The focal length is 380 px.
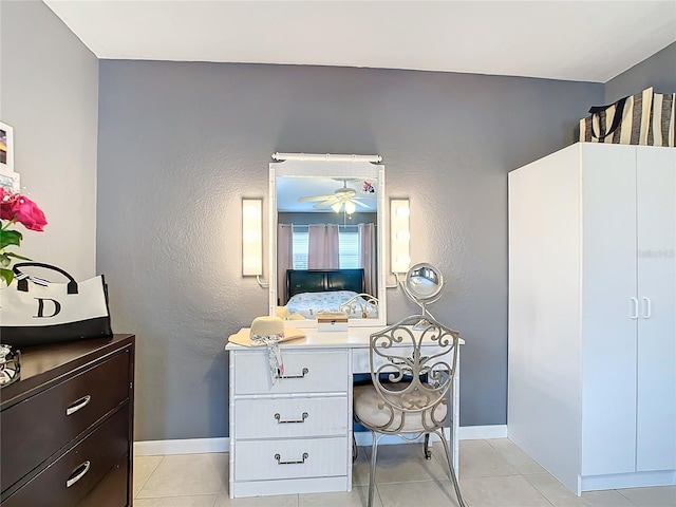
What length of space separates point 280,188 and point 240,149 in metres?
0.36

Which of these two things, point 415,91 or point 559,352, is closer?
point 559,352

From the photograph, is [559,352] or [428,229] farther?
[428,229]

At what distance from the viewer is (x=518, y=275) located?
2545mm

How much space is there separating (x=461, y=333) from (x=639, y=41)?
2042mm

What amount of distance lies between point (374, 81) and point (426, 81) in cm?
36

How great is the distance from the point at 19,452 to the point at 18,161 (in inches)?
51.9

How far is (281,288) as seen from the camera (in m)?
2.49

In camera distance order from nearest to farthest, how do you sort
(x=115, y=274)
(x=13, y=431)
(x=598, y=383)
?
1. (x=13, y=431)
2. (x=598, y=383)
3. (x=115, y=274)

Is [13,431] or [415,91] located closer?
[13,431]

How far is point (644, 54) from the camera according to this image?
2.38 m

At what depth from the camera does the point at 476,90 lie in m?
2.65

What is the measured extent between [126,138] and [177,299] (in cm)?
107

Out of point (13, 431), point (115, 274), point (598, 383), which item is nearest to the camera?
point (13, 431)

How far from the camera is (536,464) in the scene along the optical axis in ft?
7.55

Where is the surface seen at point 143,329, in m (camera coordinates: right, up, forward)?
(-1.23, -0.48, 2.44)

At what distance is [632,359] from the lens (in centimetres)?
202

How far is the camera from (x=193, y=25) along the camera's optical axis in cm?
209

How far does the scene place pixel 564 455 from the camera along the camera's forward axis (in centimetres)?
210

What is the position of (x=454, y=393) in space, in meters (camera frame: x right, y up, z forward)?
(0.64, -0.77, 2.12)

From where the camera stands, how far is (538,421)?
232 centimetres

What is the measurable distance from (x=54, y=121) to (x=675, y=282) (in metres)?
3.39

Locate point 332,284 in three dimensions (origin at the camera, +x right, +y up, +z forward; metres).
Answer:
(-0.04, -0.20, 2.52)
